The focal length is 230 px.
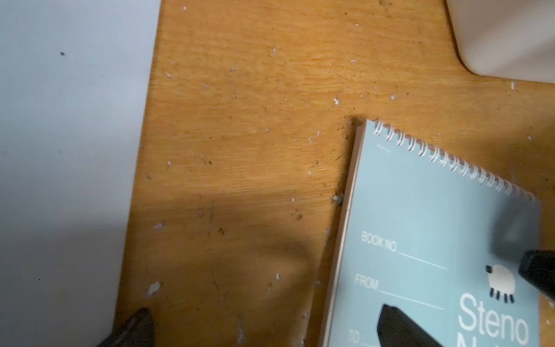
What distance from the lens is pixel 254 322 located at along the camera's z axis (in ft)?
0.334

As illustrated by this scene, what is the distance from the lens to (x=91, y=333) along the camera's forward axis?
0.261 feet

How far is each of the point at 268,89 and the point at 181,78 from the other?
45 mm

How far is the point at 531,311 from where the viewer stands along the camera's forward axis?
0.158 metres

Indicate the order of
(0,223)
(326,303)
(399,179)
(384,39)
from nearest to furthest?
(0,223)
(326,303)
(399,179)
(384,39)

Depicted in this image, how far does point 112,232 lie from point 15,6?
0.318ft

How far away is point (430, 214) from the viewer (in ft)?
0.476

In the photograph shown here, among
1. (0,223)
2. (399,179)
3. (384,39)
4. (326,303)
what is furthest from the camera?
(384,39)

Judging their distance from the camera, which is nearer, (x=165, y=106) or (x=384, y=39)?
(x=165, y=106)

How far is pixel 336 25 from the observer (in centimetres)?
15.7

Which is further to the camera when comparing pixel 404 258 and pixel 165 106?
pixel 404 258

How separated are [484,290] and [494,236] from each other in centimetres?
3.4

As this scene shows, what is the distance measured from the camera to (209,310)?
3.77 inches

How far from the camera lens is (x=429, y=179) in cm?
15.0

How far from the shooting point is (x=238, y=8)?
13.3 cm

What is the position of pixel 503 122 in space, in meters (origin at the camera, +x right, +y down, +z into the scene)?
(0.176, -0.037, 0.198)

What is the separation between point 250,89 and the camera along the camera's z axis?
12.5 cm

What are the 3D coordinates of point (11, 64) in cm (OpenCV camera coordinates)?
(-10.6, -4.1, 8.7)

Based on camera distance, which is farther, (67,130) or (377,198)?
(377,198)

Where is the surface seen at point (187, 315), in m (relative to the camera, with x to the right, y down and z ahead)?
(-0.038, 0.056, 0.092)

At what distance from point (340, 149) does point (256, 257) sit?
0.073 m

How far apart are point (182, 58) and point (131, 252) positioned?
8.8cm

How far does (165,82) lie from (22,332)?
4.16 inches
